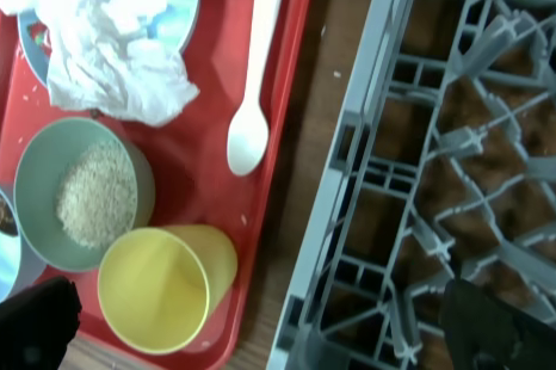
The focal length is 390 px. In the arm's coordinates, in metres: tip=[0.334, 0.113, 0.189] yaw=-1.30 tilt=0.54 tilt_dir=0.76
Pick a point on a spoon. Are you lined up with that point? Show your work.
Spoon: pixel (255, 66)
Going straight down, the gripper lands at: (312, 233)
Offset right in the picture ≈ -0.056 m
Offset up in the picture ≈ 0.109 m
Picture right, in the arm's axes = (cos(yaw), sin(yaw)) = (cos(-1.30), sin(-1.30)) = (0.267, -0.964)
Picture up, in the arm's axes = (-sin(yaw), cos(yaw)) = (0.964, 0.267)
Move = offset right · picture right + offset up · picture up = -0.056 · (0.267, -0.964) + 0.109 · (0.964, 0.267) = (0.090, 0.083) m
New position = tip + move = (0.334, 0.113) + (0.090, 0.083) = (0.424, 0.196) m
Length of the move = √(0.090² + 0.083²) = 0.122 m
Lined up (within 0.02 m)? 0.122 ≥ 0.02, so no
